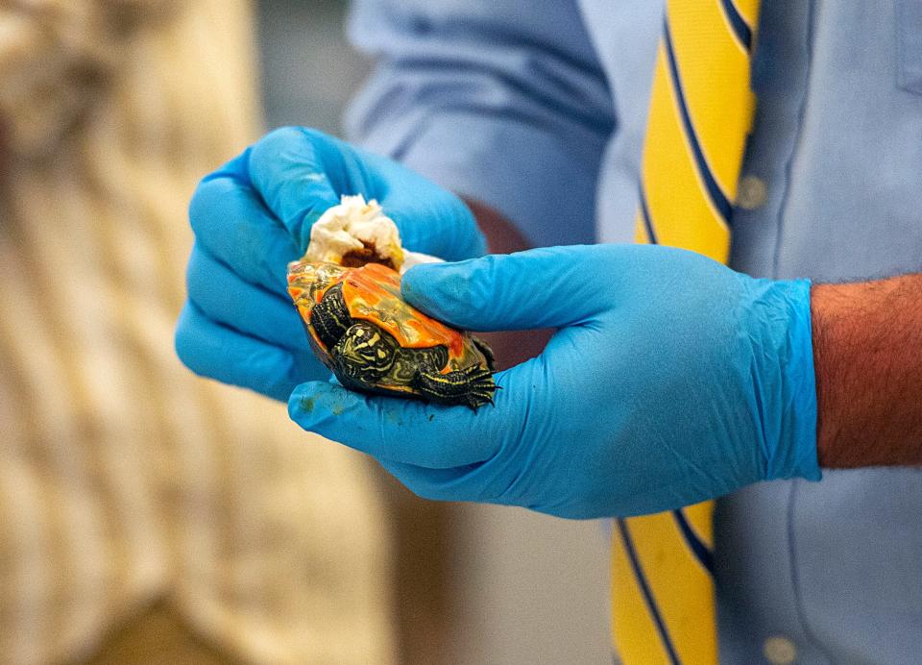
Q1. depth from camera for the blue latex glove near (x=603, y=383)
A1. 0.451m

Q2. From the camera, how far is the turtle shell near (x=378, y=309)?
A2. 0.458m

Q3. Would you say the small turtle near (x=386, y=337) sits under 0.29m away from the camera? Return a boolean.
A3. False

